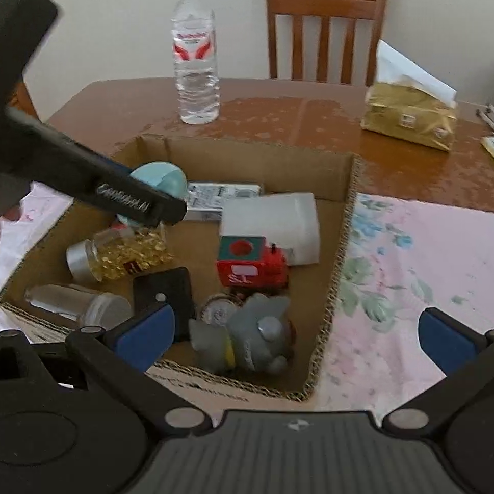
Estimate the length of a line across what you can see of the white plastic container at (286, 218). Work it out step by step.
Physical size ~ 8.1 cm
Edge pixels: (221, 234), (318, 227)
Size in the image = sqrt((318 - 221)**2 + (234 - 227)**2) = 97 px
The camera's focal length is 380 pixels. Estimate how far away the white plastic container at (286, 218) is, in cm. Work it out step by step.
Depth = focal length * physical size / size in the image = 380 * 8.1 / 97 = 31.7 cm
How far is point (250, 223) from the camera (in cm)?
31.9
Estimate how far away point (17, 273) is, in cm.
24.5
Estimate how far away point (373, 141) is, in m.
0.512
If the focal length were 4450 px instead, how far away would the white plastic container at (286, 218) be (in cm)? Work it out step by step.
Depth = focal length * physical size / size in the image = 4450 * 8.1 / 97 = 371.6 cm
